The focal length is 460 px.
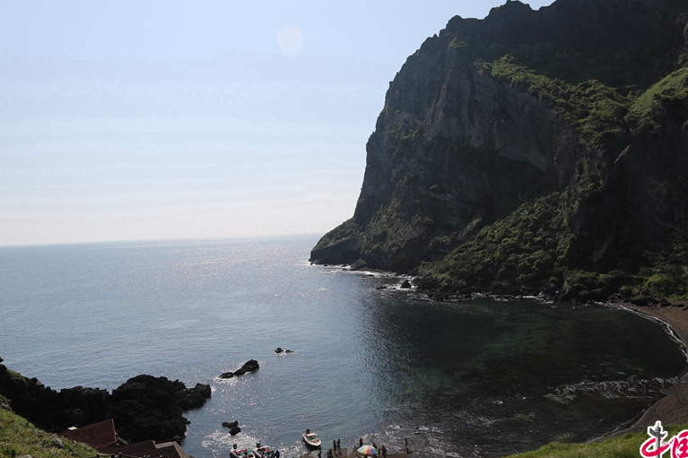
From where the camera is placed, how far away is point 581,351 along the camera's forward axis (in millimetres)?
62568

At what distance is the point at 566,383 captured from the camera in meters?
52.6

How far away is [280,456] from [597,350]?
4392cm

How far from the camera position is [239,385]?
61.7m

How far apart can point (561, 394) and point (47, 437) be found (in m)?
46.5

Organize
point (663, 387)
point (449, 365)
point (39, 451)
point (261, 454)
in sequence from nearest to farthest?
point (39, 451) < point (261, 454) < point (663, 387) < point (449, 365)

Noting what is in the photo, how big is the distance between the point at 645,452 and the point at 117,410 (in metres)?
49.7

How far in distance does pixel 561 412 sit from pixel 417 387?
16.0 m

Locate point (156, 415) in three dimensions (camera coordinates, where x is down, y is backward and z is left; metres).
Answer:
(20.24, -50.21, 20.38)

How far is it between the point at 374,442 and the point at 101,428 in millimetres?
24948

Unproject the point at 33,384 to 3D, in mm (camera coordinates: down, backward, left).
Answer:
(16030, -47372, 32093)

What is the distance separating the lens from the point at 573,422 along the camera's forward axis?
43.4 metres

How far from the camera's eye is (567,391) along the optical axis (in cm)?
5038

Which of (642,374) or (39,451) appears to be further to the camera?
(642,374)

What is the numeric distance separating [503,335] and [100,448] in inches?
2277

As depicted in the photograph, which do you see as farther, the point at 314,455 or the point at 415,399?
the point at 415,399

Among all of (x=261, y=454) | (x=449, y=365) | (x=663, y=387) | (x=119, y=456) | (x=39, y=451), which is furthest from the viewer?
(x=449, y=365)

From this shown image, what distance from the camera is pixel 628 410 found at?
44829 mm

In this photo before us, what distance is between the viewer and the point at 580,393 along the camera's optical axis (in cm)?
4962

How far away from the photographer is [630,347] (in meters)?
62.5

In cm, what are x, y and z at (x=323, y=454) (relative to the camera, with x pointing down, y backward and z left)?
(2064, -4277, 192)

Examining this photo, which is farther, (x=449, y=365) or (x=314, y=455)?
(x=449, y=365)

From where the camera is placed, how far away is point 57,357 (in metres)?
76.0
